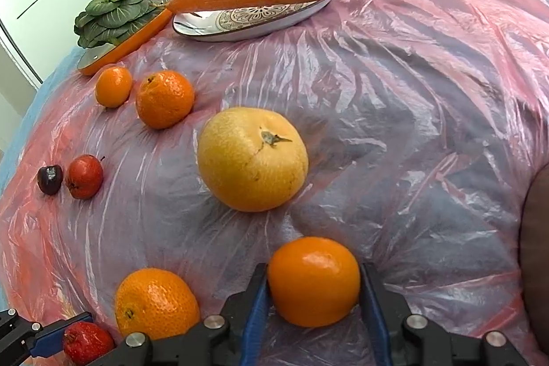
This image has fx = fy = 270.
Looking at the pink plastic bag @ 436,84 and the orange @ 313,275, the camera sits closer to the orange.
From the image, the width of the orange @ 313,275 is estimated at 36 mm.
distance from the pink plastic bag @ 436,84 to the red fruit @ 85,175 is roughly 239 mm
